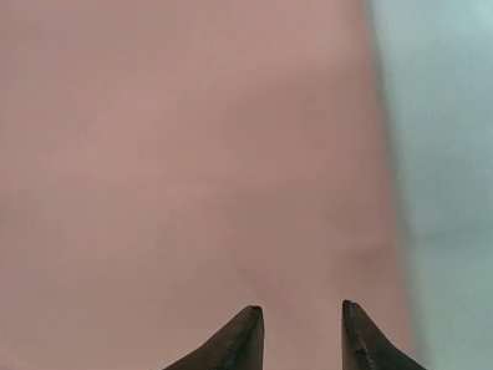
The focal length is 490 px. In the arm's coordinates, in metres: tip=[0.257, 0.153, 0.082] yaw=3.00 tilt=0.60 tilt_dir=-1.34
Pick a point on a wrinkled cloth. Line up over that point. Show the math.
Wrinkled cloth: at (151, 136)
Spot straight below the gripper: (339, 257)
Error right in the image ≈ -0.079 m
Error up in the image ≈ 0.048 m
Image right, in the arm's axes = (cos(yaw), sin(yaw)) = (cos(3.00), sin(3.00)) = (-0.990, 0.141)
Image up, in the arm's axes = (-sin(yaw), cos(yaw)) = (-0.141, -0.990)
Move = error right × image right + error up × image up = -0.079 × (-0.990, 0.141) + 0.048 × (-0.141, -0.990) = (0.071, -0.059) m
Target = tip + move = (0.257, 0.153) + (0.071, -0.059) = (0.328, 0.094) m
Distance to move = √(0.071² + (-0.059)²) = 0.092 m
Already lined up (within 0.02 m)? 0.092 ≥ 0.02, so no
